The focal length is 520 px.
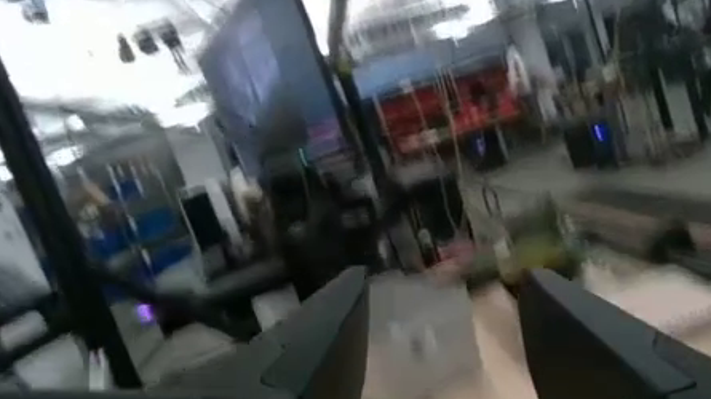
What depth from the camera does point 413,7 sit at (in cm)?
512.1

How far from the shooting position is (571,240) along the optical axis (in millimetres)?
655

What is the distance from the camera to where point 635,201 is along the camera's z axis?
424.9 centimetres

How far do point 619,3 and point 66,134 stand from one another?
17.807ft

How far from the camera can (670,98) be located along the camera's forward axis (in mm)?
4917

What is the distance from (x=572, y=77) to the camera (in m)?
5.14

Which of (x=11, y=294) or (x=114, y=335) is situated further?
(x=11, y=294)

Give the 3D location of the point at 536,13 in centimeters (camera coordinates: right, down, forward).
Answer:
(182.9, -188.2, 508.7)

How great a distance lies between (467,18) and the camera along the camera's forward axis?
513.8cm

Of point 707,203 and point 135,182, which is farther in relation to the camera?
point 135,182

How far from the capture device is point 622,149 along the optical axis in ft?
16.88

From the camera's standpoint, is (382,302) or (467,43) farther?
(467,43)

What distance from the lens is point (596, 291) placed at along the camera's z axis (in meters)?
0.64

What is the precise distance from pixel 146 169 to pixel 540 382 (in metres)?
5.46

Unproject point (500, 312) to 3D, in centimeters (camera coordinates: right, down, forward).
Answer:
(20.0, 15.4, 69.4)

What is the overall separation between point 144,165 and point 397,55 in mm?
2707

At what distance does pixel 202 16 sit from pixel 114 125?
132.1 centimetres
